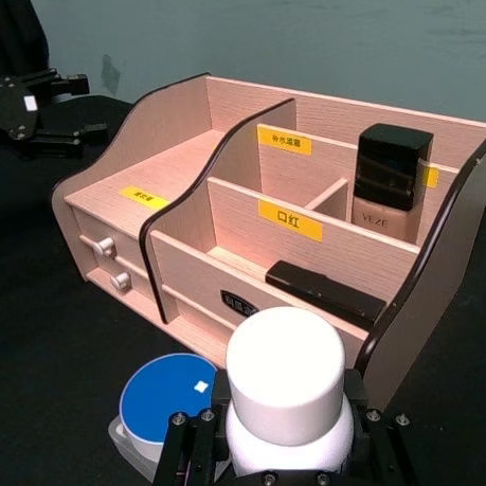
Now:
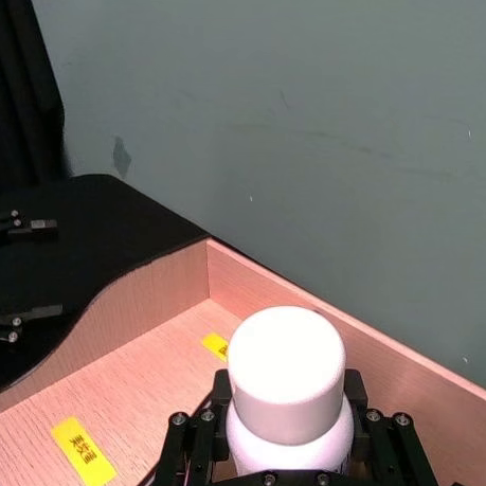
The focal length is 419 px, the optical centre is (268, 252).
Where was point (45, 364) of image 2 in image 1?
[104, 157]
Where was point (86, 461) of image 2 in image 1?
[147, 200]
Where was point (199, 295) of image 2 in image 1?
[204, 125]
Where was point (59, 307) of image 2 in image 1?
[105, 126]
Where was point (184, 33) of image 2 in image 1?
out of view
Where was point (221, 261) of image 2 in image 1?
[219, 89]
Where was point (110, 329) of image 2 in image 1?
[145, 139]
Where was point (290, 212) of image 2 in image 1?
[267, 82]
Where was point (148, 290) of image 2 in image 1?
[168, 111]
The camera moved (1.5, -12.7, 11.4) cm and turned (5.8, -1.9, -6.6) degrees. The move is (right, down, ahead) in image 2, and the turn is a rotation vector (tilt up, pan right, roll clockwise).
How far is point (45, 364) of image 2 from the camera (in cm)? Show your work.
In image 1: (104, 157)
Lens distortion: small
Without the rotation = (104, 157) rotated by (-5.8, 1.9, 6.6) degrees = (132, 185)
Shift in y = 185 − 364 = -179 px
Pixels from centre = 185 − 252 = -67 px
Depth = (focal length × move down − pixels from centre × move ahead) ÷ shift = (419 × (-12.7) − (-67) × 11.4) ÷ (-179) = (-5321.3 − (-763.8)) ÷ (-179) = -4557.5 ÷ (-179) = 25.5 cm
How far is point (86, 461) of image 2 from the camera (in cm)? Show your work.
In image 1: (147, 200)
Lens distortion: small
Without the rotation = (147, 200) rotated by (-5.8, 1.9, 6.6) degrees = (167, 230)
Shift in y = 230 − 461 = -231 px
Pixels from centre = 230 − 252 = -22 px
Depth = (focal length × move down − pixels from centre × move ahead) ÷ shift = (419 × (-12.7) − (-22) × 11.4) ÷ (-231) = (-5321.3 − (-250.8)) ÷ (-231) = -5070.5 ÷ (-231) = 22.0 cm
